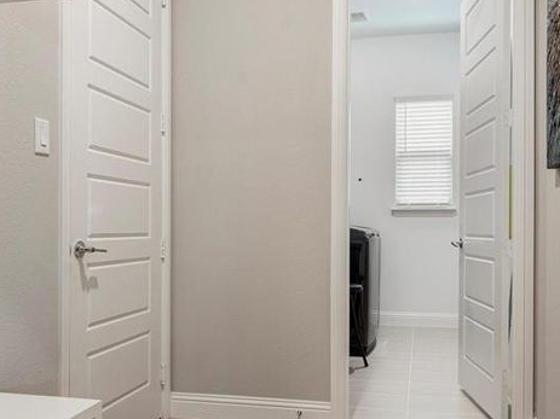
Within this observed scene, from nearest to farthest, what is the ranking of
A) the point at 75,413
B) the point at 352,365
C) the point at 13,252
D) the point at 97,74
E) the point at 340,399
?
1. the point at 75,413
2. the point at 13,252
3. the point at 97,74
4. the point at 340,399
5. the point at 352,365

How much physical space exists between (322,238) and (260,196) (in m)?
0.36

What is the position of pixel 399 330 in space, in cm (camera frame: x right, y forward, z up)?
(108, 569, -110)

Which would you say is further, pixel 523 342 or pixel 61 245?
pixel 523 342

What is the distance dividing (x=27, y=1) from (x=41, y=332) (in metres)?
1.04

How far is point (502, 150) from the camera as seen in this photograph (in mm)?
2943

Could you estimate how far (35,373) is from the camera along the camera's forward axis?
79.8 inches

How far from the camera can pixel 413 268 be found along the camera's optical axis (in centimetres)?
586

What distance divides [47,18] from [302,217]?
141cm

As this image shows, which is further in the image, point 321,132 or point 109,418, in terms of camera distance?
point 321,132

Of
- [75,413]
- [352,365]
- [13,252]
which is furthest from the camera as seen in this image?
[352,365]

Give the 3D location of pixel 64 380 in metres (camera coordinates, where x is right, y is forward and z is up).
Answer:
(-0.75, 2.17, -0.60)

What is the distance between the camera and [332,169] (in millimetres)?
2938

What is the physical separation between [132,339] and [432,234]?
376cm

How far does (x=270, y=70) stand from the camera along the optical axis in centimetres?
303

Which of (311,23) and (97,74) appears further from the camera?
(311,23)

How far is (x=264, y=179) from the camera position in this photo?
3031mm

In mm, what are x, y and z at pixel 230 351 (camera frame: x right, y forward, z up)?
(-240, 3041, -693)

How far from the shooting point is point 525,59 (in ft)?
9.14

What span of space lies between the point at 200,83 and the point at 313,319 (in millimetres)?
1270

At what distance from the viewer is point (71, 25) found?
88.5 inches

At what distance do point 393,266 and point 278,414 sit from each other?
125 inches

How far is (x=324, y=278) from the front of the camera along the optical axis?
295 centimetres
